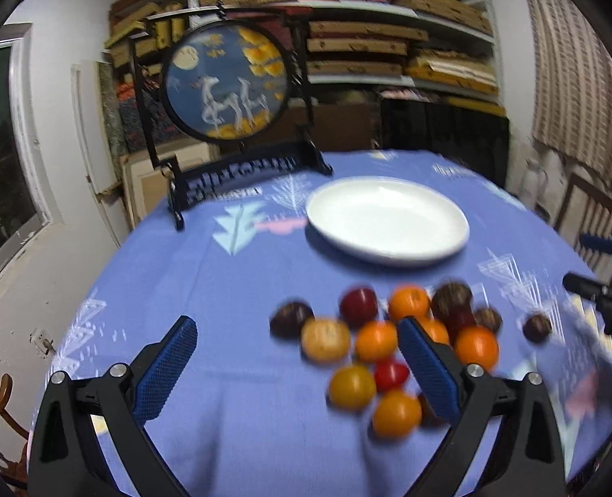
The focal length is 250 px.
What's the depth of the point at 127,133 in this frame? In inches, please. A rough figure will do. Around 44 in.
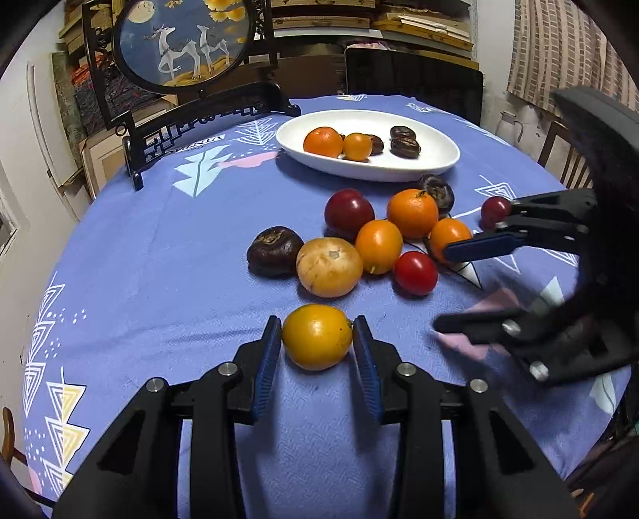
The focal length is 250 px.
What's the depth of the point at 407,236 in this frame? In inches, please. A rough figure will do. Around 8 in.
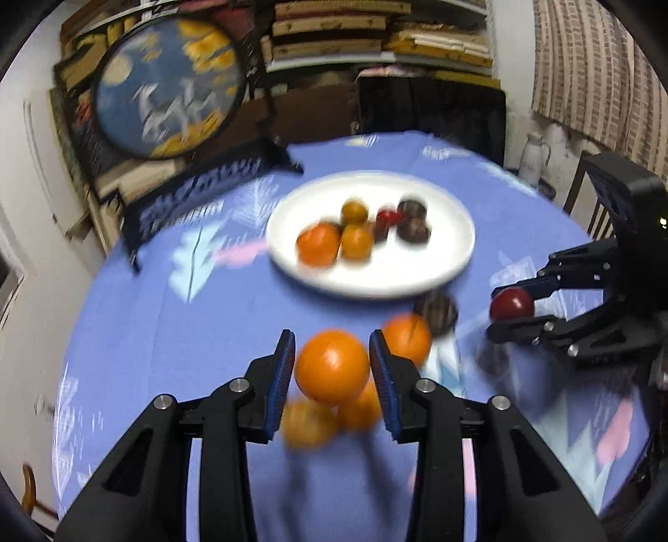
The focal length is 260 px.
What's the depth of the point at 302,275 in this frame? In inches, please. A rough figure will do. Around 9 in.
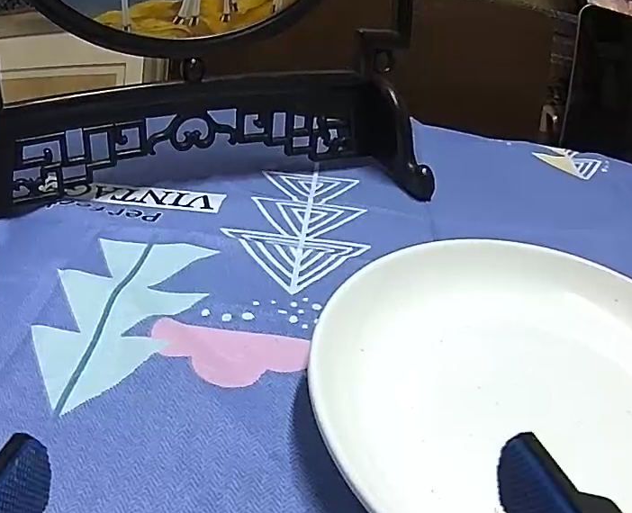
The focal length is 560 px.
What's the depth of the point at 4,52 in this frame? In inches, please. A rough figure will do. Around 44 in.
